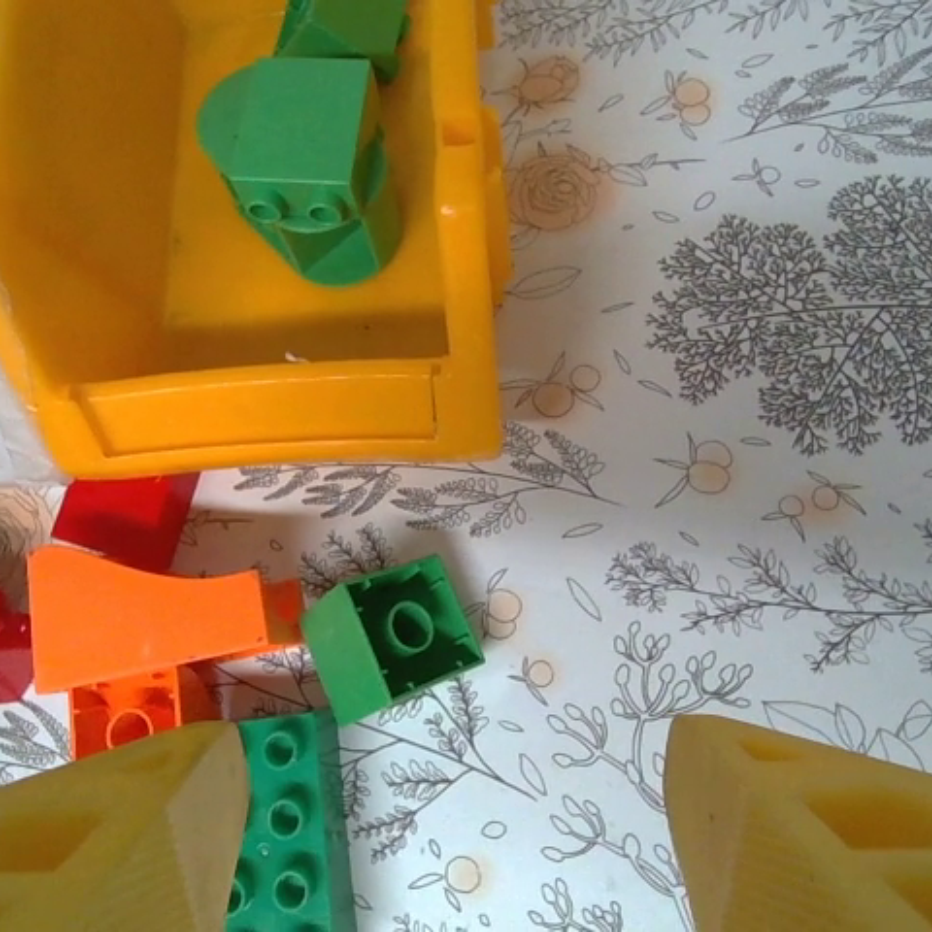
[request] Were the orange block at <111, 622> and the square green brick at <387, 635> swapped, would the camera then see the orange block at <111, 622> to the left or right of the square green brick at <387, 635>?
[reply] right
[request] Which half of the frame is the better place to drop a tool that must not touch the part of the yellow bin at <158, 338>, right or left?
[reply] right
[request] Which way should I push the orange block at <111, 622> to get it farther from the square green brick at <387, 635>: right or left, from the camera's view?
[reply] left
